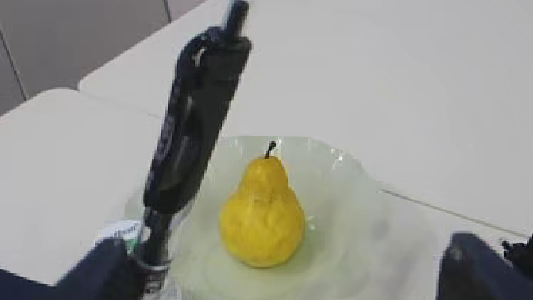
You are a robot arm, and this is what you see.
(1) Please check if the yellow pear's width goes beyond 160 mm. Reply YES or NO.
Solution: NO.
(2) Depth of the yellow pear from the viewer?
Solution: 566 mm.
